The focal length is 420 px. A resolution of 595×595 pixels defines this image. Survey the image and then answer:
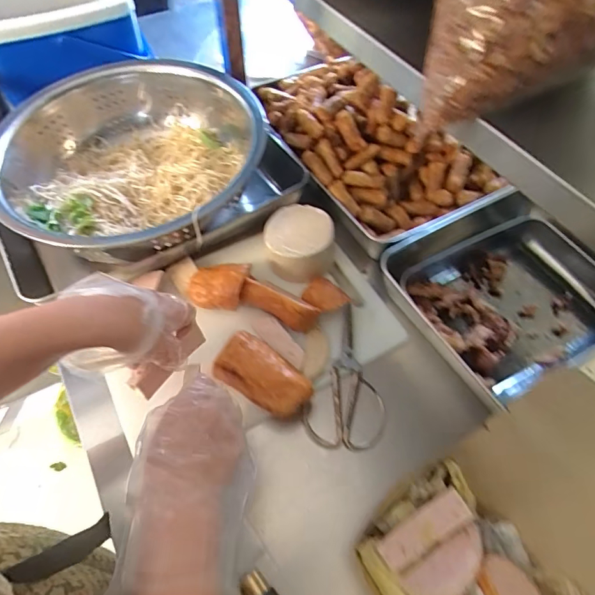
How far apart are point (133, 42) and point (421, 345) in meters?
0.689

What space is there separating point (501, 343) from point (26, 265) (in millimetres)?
687

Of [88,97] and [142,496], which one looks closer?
[142,496]

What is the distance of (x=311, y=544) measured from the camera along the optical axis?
43.4 cm

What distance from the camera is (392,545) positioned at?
0.391 m

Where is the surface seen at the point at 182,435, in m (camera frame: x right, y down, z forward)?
(-0.097, 0.115, 0.356)

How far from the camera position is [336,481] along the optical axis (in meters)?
0.452

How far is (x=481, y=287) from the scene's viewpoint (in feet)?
1.945

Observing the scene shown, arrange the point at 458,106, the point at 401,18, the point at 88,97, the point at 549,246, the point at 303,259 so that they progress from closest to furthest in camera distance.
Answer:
the point at 458,106, the point at 401,18, the point at 303,259, the point at 549,246, the point at 88,97

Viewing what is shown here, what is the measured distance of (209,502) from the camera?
323 millimetres

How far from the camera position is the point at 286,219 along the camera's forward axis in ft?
1.867

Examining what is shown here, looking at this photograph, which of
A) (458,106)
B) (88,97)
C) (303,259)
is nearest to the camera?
(458,106)

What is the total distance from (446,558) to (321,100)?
1.931 feet

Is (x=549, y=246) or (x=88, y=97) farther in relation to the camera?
(x=88, y=97)

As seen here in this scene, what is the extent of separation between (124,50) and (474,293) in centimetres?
69.1

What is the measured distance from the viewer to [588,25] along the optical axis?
0.265 metres

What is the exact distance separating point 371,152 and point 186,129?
12.26 inches

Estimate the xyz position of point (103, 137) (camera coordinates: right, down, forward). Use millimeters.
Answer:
(-320, -263, 699)

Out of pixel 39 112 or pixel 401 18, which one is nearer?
pixel 401 18

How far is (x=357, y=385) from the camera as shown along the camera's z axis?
1.651 ft

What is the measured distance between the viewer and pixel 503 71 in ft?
0.931

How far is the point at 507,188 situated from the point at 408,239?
0.565ft

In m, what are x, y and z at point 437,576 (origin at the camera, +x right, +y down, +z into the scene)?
(0.124, 0.247, 0.377)
